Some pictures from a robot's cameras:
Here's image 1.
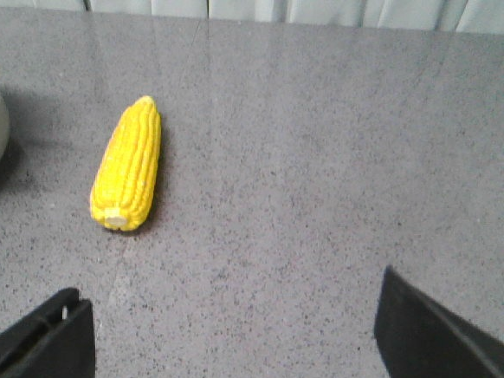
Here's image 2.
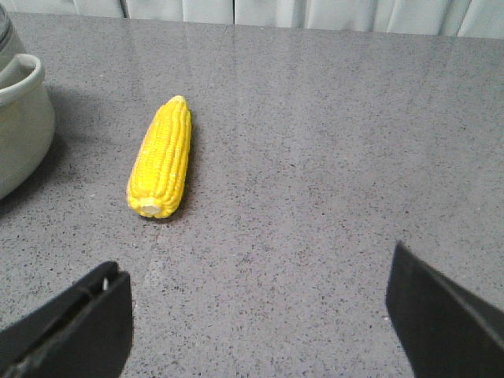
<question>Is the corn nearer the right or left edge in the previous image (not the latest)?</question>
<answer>left</answer>
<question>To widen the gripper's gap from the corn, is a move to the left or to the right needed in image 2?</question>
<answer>right</answer>
